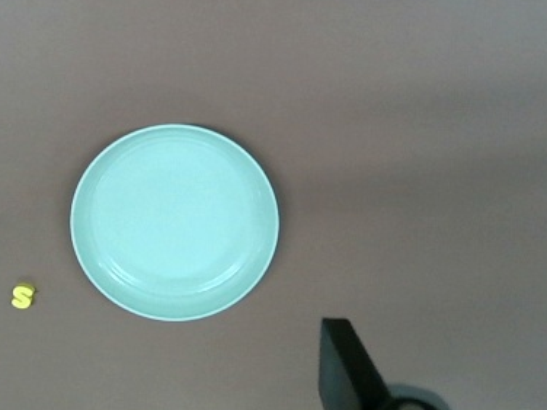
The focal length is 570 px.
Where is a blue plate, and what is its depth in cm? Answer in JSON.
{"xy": [175, 207], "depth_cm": 55.3}
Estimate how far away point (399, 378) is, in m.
0.594
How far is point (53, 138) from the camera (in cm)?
54.3
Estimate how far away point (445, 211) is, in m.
0.555
